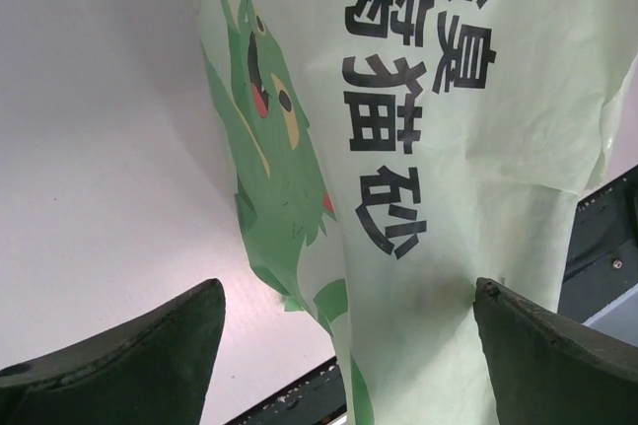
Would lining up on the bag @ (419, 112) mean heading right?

Yes

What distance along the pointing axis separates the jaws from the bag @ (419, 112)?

Roughly 2.6 cm ahead of the tips.

